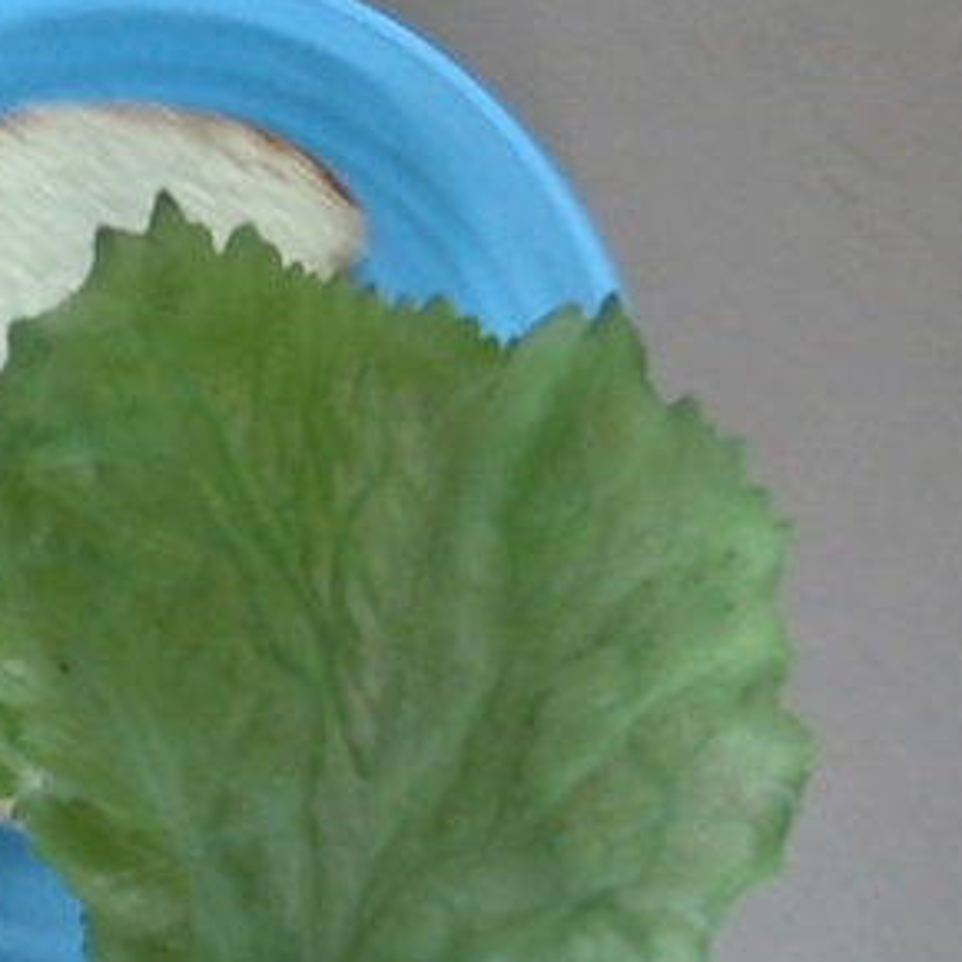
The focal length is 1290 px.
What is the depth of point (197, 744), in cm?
13.5
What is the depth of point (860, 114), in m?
0.243
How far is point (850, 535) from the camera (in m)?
0.246
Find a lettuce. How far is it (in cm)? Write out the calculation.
Location: (369, 635)
Edges: (54, 869), (773, 596)
Span in the image = √((773 - 54)² + (869 - 596)²) = 769 px
Physical span ≈ 8.6 cm
Distance = focal length × physical span / span in the image = 1290 × 8.6 / 769 = 14.4 cm
